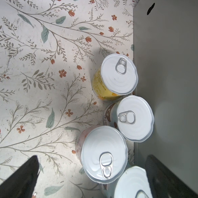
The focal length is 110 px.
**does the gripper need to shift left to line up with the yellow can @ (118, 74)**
No.

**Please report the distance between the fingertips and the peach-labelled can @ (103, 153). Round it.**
0.08 m.

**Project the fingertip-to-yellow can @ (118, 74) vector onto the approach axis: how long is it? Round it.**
0.14 m.

